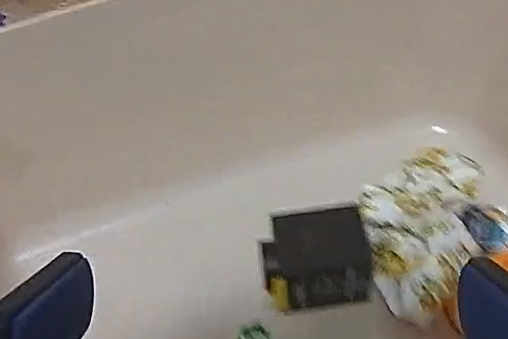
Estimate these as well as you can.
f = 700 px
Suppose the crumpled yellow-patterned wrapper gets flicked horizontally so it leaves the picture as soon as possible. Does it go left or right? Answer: right
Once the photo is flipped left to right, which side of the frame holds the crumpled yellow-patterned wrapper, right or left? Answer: left
